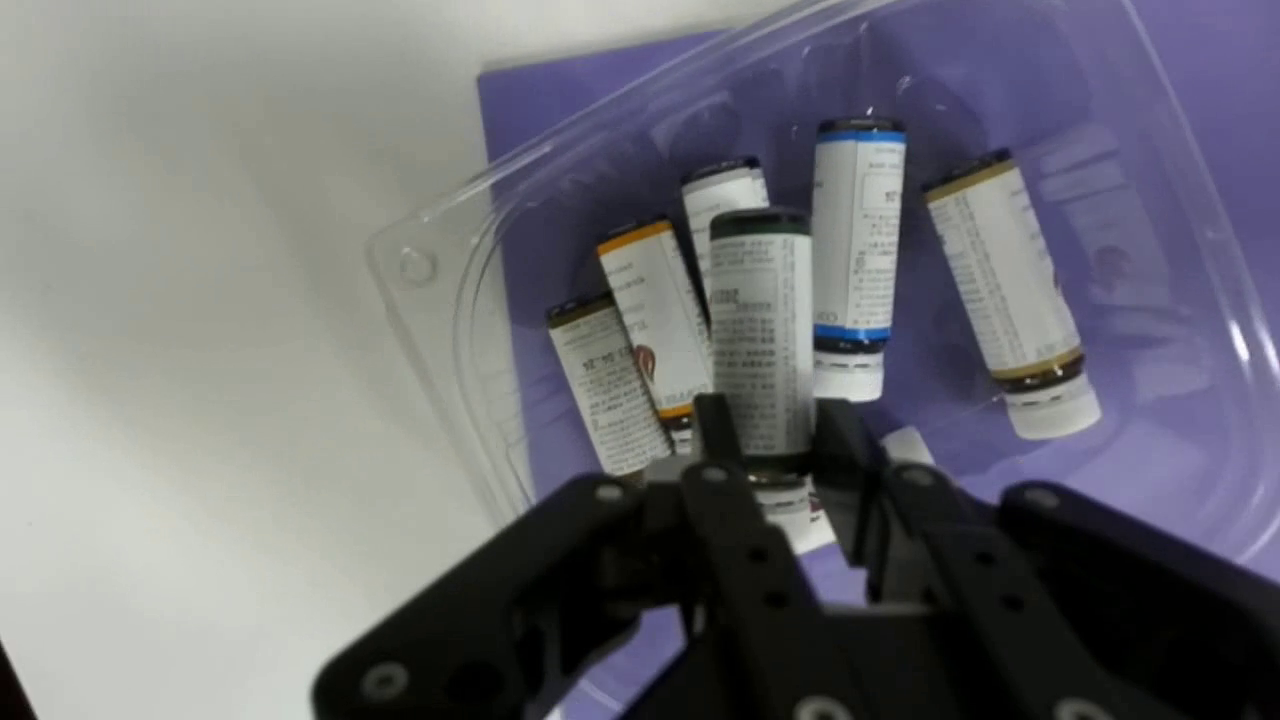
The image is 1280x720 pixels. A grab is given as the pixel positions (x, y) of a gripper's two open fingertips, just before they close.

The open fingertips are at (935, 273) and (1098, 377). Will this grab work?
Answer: No

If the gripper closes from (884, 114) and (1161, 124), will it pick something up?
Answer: No

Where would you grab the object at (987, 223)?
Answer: [[922, 323], [1088, 264]]

